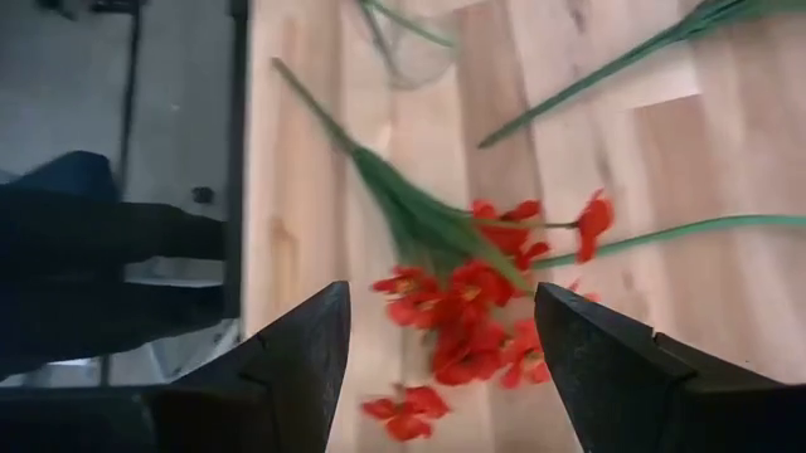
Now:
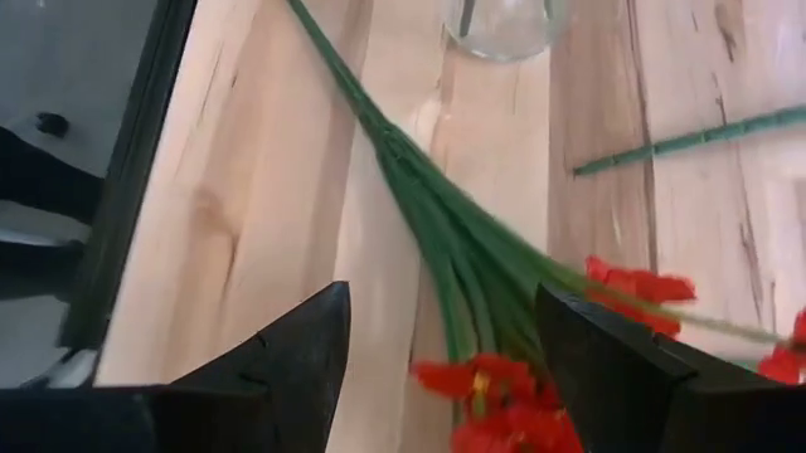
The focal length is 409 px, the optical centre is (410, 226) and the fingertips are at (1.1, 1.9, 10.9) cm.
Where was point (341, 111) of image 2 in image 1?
[337, 150]
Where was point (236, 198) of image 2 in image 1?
[290, 217]
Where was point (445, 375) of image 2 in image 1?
[386, 283]
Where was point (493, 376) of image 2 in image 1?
[412, 277]
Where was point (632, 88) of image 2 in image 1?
[513, 76]
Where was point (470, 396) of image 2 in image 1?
[399, 290]
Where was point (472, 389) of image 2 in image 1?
[400, 287]
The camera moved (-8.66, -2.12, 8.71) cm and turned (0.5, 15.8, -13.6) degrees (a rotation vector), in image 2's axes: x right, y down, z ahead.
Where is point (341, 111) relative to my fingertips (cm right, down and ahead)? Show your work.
Match in image 1: (337, 150)
Lens distortion: small
With the camera's turn undone = (337, 150) rotated by (-0.5, -15.8, 13.6) degrees = (235, 117)
Shift in x = 235 - 341 = -106 px
Pixels from centre = 235 - 410 = -175 px
Depth = (focal length * move right - pixels from centre * move ahead) / shift = (409 * (-8.66) - (-175) * 8.71) / (-106) = (-3541.94 - (-1524.25)) / (-106) = -2017.69 / (-106) = 19.0 cm
Right of the camera = (x - centre x) * depth / focal length = (341 - 410) * 19.0 / 409 = -3.2 cm
Down from the camera = (y - centre y) * depth / focal length = (111 - 226) * 19.0 / 409 = -5.3 cm
Offset = (right, down, depth) - fingertips = (-3.2, -5.3, 19.0) - (1.1, 1.9, 10.9) = (-4.3, -7.2, 8.1) cm
Between the fingers? no
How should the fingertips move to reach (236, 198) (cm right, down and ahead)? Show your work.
Match in image 1: (290, 217)
Lens distortion: small
With the camera's turn undone = (290, 217) rotated by (-0.5, -15.8, 13.6) degrees = (160, 173)
Shift in x = 160 - 236 = -76 px
Pixels from centre = 160 - 410 = -250 px
Depth = (focal length * move right - pixels from centre * move ahead) / shift = (409 * (-8.66) - (-250) * 8.71) / (-76) = (-3541.94 - (-2177.5)) / (-76) = -1364.44 / (-76) = 18.0 cm
Right of the camera = (x - centre x) * depth / focal length = (236 - 410) * 18.0 / 409 = -7.7 cm
Down from the camera = (y - centre y) * depth / focal length = (198 - 226) * 18.0 / 409 = -1.2 cm
Offset = (right, down, depth) - fingertips = (-7.7, -1.2, 18.0) - (1.1, 1.9, 10.9) = (-8.8, -3.1, 7.1) cm
Between the fingers? no
